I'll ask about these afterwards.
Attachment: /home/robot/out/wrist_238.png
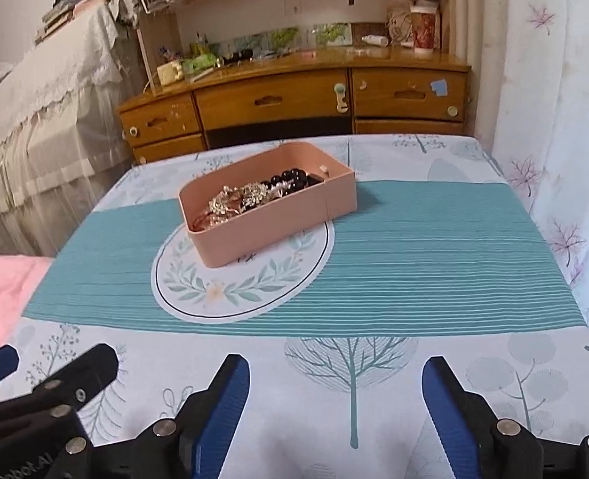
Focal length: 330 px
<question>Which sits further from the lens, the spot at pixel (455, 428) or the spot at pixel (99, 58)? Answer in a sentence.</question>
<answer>Ranking the spot at pixel (99, 58) and the spot at pixel (455, 428) by depth, the farther comes out as the spot at pixel (99, 58).</answer>
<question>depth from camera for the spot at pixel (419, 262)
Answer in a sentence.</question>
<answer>From the lens, the spot at pixel (419, 262) is about 283 mm away.</answer>
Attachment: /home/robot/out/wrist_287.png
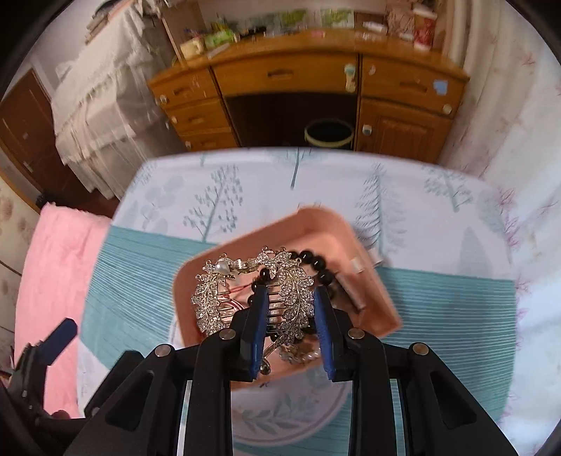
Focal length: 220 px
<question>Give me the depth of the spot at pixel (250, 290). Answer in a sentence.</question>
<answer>The distance from the camera to the spot at pixel (250, 290) is 216 mm.</answer>
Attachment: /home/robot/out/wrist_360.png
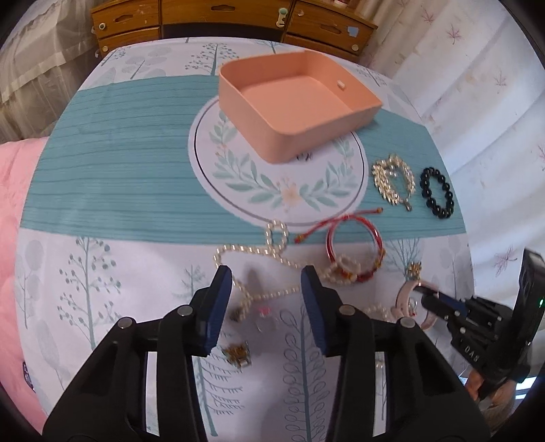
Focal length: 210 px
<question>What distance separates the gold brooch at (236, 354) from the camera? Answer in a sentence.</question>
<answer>From where the picture was taken, the gold brooch at (236, 354) is about 124 mm away.</answer>
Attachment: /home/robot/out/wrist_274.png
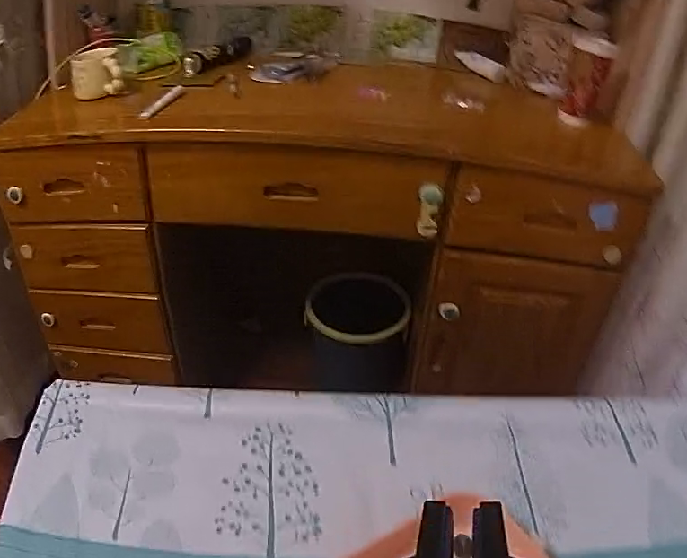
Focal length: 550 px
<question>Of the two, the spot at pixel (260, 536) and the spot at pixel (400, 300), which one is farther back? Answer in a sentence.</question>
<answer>Comparing how far the spot at pixel (260, 536) and the spot at pixel (400, 300) are from the camera, the farther is the spot at pixel (400, 300).</answer>
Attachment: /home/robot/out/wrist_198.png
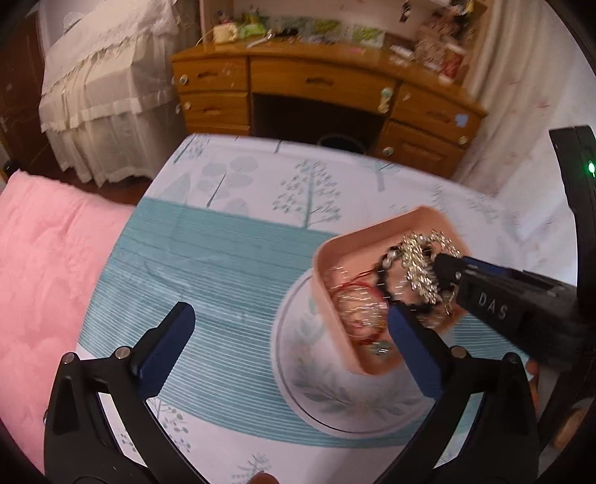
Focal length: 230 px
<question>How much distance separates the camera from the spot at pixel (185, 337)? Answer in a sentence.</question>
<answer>The distance between the lens and the spot at pixel (185, 337) is 93 mm.</answer>
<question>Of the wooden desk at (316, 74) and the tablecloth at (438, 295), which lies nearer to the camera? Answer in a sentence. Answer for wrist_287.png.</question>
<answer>Of the two, the wooden desk at (316, 74) and the tablecloth at (438, 295), the one nearest the camera is the tablecloth.</answer>
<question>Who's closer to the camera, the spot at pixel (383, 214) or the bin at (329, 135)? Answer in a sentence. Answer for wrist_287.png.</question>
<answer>Of the spot at pixel (383, 214) and the bin at (329, 135), the one in front from the camera's view is the spot at pixel (383, 214).</answer>
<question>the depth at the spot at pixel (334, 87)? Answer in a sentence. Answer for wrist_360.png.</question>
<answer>In camera coordinates, the spot at pixel (334, 87) has a depth of 261 mm.</answer>
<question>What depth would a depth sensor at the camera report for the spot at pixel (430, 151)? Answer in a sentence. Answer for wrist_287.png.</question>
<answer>The camera depth at the spot at pixel (430, 151) is 623 mm.</answer>
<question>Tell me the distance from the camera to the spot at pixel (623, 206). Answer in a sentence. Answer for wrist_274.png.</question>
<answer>Seen from the camera, the spot at pixel (623, 206) lies at a depth of 821 mm.</answer>
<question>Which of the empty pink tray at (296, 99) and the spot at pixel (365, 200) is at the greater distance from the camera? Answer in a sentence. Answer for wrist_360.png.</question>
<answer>Of the pair the empty pink tray at (296, 99) and the spot at pixel (365, 200), the one farther out is the empty pink tray at (296, 99).</answer>
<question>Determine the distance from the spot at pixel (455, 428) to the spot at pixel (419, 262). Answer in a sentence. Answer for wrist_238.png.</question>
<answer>The Euclidean distance from the spot at pixel (455, 428) to the spot at pixel (419, 262) measures 225 mm.</answer>
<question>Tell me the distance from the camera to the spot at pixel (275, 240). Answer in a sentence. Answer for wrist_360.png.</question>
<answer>Along the camera's viewing axis, the spot at pixel (275, 240) is 173 mm out.</answer>
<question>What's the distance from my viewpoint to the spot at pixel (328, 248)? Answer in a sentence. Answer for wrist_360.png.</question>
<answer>Judging by eye, the spot at pixel (328, 248) is 178 mm from the camera.</answer>
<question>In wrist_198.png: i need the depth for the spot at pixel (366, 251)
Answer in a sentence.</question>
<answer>The depth of the spot at pixel (366, 251) is 251 mm.</answer>
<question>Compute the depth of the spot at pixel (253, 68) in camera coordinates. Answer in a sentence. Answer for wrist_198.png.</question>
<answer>The distance between the camera and the spot at pixel (253, 68) comes out to 623 mm.</answer>
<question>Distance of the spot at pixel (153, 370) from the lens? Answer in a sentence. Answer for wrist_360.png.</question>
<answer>The estimated depth of the spot at pixel (153, 370) from the camera is 114 mm.</answer>
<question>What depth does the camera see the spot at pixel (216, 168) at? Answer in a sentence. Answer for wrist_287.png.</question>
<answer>The photo places the spot at pixel (216, 168) at a depth of 310 mm.</answer>
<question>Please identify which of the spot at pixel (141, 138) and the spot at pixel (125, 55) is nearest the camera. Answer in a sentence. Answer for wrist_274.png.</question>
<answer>Of the spot at pixel (141, 138) and the spot at pixel (125, 55), the one in front from the camera's view is the spot at pixel (141, 138).</answer>
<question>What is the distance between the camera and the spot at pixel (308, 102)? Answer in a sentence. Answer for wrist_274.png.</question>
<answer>In camera coordinates, the spot at pixel (308, 102) has a depth of 913 mm.</answer>
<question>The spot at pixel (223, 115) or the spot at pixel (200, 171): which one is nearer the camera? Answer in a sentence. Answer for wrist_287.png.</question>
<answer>Of the spot at pixel (223, 115) and the spot at pixel (200, 171), the shallower in depth is the spot at pixel (200, 171).</answer>
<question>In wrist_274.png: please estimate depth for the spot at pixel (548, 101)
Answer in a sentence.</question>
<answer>The spot at pixel (548, 101) lies at roughly 1064 mm from the camera.</answer>
